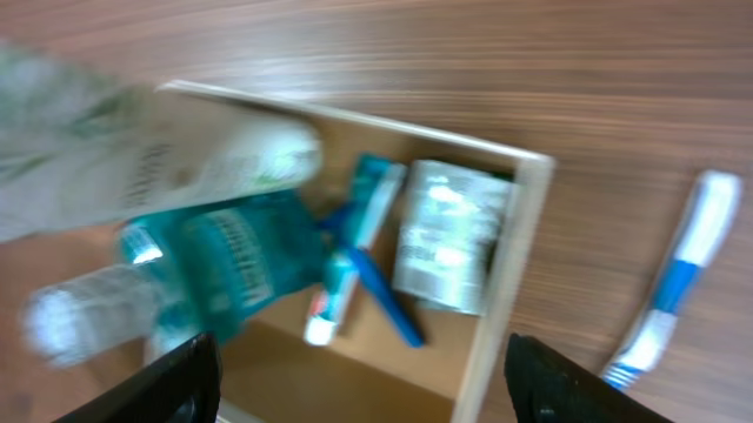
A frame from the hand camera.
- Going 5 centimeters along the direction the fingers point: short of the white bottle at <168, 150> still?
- Yep
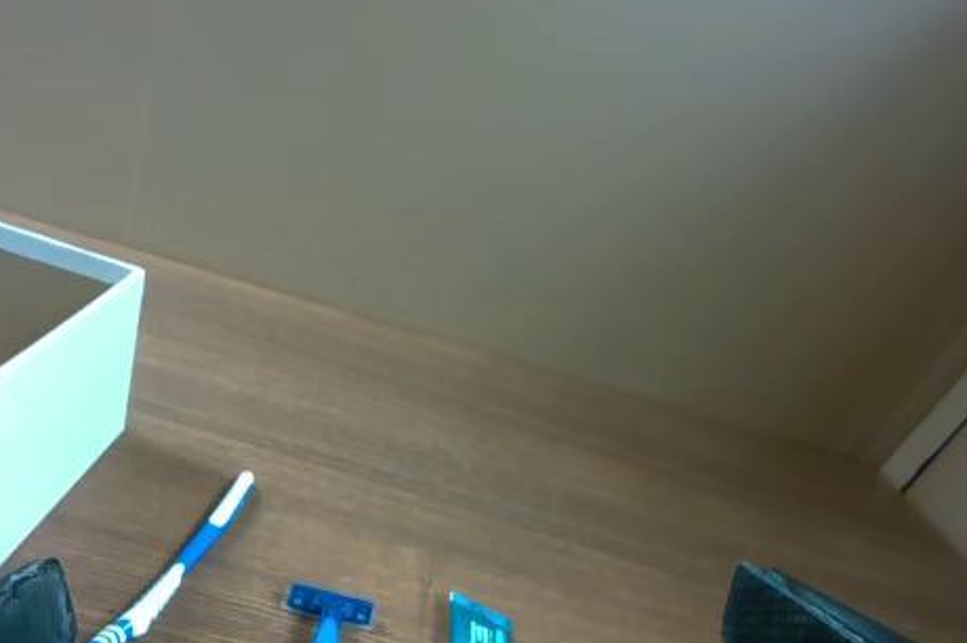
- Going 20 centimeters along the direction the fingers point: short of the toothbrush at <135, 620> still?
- Nope
